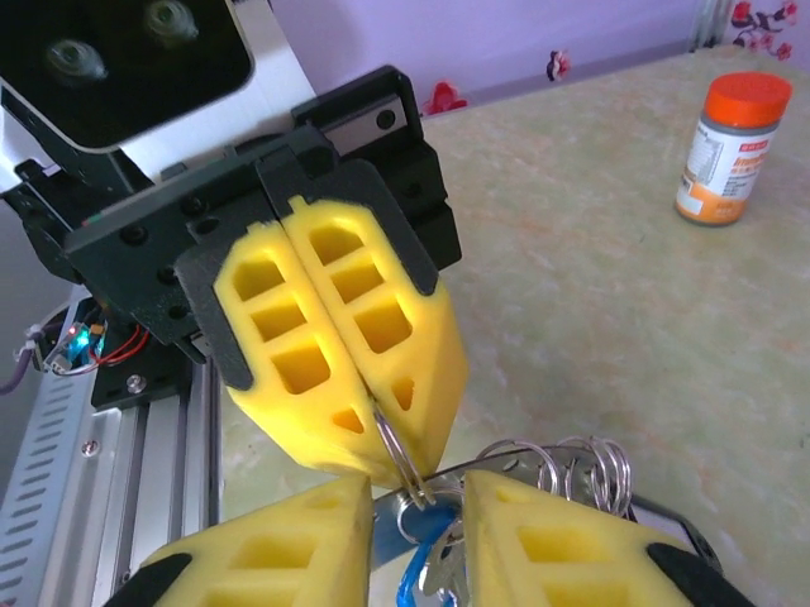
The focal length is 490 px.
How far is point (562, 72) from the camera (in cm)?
72.4
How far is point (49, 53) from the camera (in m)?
0.086
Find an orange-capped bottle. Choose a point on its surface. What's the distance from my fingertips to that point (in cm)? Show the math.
Where the fingertips would meet: at (417, 497), depth ~ 9.3 cm
Orange-capped bottle: at (747, 101), depth ~ 33.9 cm
Forward = object depth - fingertip depth = 33.9 - 9.3 = 24.6 cm
Right of the fingertips ~ 23.4 cm
Down from the fingertips ~ -17.8 cm
Total distance = sqrt(forward**2 + right**2 + down**2) = sqrt(24.6**2 + 23.4**2 + (-17.8)**2) = 38.3 cm
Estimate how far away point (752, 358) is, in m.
0.319
